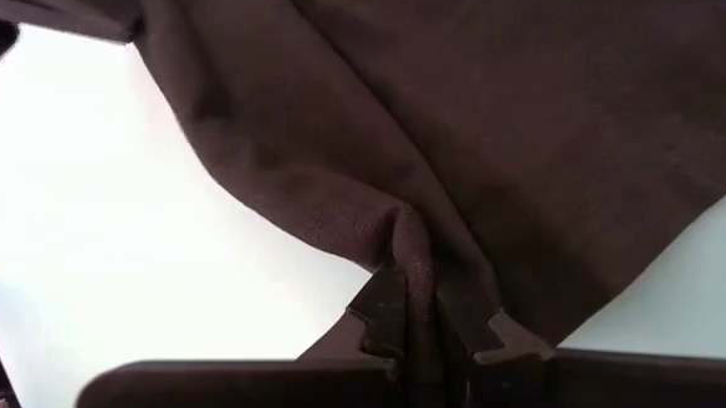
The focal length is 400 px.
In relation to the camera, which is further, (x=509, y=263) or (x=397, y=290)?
(x=509, y=263)

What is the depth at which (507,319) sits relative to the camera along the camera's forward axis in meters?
0.072

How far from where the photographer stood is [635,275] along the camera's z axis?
113 millimetres

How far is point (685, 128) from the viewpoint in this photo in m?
0.112

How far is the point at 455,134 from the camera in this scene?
135 mm

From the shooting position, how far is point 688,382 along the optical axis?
0.115 ft

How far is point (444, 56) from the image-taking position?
141mm

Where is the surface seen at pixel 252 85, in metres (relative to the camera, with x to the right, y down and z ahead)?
(-0.042, -0.046, 0.157)

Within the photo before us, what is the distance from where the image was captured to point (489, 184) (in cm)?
12.8

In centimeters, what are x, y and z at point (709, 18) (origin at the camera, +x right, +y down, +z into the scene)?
(9.7, -5.2, 11.2)

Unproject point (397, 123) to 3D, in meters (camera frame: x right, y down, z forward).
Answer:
(0.012, -0.028, 0.140)

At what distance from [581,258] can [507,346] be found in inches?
2.72

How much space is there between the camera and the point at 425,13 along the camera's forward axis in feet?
0.472

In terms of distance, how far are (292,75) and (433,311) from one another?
4.28 inches

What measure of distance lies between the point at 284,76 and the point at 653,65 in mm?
120

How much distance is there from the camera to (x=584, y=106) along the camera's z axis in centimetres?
12.2

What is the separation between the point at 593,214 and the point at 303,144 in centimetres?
9.6

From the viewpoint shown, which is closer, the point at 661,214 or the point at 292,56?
the point at 661,214

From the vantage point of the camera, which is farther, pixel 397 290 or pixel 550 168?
pixel 550 168

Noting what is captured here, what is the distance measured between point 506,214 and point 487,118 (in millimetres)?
32

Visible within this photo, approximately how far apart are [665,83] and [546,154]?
3.7cm
